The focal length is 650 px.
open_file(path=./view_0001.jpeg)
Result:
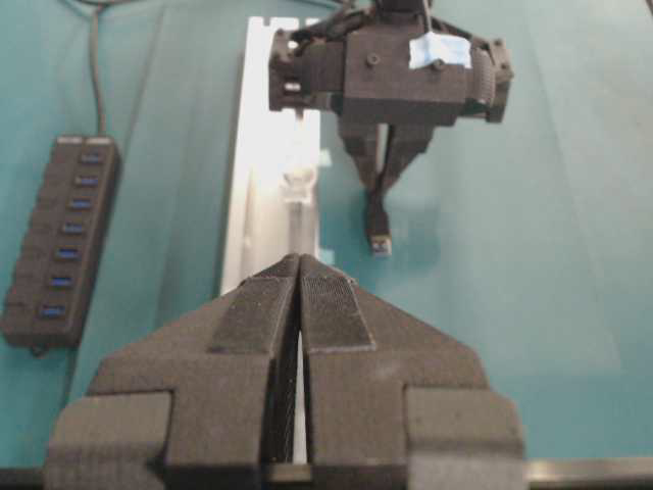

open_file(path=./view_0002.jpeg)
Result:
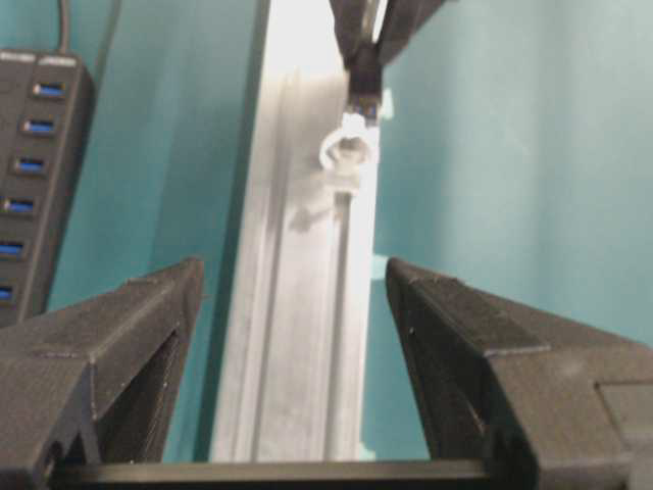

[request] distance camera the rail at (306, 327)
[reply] 28.8 cm
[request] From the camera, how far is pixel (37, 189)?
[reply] 30.3 cm
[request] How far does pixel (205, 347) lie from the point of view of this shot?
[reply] 29.9 cm
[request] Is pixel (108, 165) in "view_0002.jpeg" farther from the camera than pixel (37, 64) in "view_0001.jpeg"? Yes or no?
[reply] no
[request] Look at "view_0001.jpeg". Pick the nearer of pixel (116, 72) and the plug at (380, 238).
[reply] the plug at (380, 238)
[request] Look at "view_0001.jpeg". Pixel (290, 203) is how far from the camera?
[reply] 44.5 cm
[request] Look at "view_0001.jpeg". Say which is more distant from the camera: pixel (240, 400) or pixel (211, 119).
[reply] pixel (211, 119)
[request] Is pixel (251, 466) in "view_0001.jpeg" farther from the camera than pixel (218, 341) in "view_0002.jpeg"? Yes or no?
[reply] no
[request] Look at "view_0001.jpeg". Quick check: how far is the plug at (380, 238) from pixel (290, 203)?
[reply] 6.6 cm
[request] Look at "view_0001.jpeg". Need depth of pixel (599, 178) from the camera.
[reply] 49.9 cm
